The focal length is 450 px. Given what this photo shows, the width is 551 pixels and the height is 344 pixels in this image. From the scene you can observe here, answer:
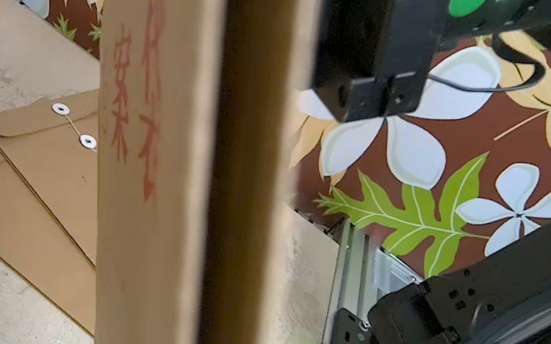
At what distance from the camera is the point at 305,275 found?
26.20 inches

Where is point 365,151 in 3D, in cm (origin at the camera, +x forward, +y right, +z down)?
(76.9, 12.8, -3.0)

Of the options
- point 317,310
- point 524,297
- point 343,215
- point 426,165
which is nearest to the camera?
point 524,297

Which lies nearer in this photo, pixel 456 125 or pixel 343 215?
pixel 456 125

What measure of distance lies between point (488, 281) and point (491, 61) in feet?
1.03

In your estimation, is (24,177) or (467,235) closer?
(24,177)

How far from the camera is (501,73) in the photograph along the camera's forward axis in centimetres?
68.4

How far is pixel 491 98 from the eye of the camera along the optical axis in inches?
27.52

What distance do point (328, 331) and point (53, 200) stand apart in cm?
38.2

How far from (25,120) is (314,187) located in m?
0.49

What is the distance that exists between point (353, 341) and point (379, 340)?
107 millimetres

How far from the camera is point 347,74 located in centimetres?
17.8

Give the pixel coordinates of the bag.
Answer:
(169, 135)

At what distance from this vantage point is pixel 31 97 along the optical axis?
57.0 cm

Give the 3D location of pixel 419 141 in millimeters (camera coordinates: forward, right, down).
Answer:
(744, 198, -41)

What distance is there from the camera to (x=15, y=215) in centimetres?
42.9

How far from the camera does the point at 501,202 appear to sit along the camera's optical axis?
75.9 centimetres

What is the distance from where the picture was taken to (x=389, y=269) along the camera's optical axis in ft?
2.65
